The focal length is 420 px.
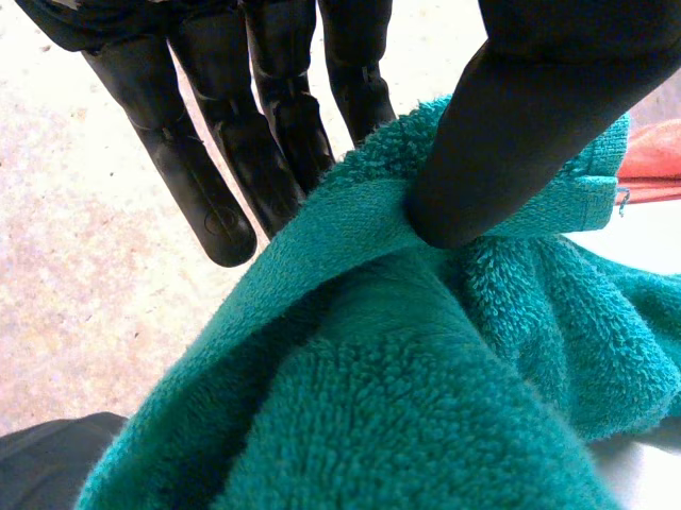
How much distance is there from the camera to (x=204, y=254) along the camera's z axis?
0.635 metres

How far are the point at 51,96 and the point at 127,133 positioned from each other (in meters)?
0.095

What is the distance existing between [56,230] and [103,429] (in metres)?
0.333

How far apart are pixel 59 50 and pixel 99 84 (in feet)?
0.189

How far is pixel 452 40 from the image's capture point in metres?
0.814

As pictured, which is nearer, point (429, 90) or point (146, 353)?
point (146, 353)

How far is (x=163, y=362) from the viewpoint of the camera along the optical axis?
2.029 ft

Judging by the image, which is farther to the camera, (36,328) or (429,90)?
(429,90)

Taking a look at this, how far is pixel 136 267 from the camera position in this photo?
0.595 metres

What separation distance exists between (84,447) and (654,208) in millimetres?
668

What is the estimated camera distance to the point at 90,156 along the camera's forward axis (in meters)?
0.562

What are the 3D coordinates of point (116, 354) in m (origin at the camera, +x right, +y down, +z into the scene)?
(-0.320, 0.136, 0.590)

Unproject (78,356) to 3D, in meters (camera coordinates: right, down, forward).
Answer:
(-0.362, 0.135, 0.570)

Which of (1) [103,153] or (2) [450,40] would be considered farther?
(2) [450,40]

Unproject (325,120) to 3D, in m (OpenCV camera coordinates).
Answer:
(-0.028, -0.234, 0.705)

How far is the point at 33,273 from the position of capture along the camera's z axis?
542 mm

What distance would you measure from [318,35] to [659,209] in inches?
22.35

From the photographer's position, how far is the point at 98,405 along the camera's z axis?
58.4 cm

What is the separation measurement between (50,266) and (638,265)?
0.703m

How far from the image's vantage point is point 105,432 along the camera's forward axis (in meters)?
0.333

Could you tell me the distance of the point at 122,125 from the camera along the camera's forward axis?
577 mm
